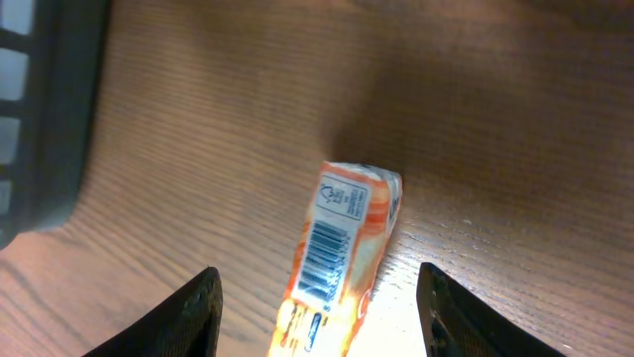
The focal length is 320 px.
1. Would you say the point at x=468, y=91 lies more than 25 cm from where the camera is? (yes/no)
no
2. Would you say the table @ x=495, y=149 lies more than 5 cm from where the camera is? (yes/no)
yes
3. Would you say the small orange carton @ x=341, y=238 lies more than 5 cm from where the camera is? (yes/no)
yes
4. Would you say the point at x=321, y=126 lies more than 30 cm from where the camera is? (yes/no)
no
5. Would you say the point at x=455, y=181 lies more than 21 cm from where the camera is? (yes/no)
no
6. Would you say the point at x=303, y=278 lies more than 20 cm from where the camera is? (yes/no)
no
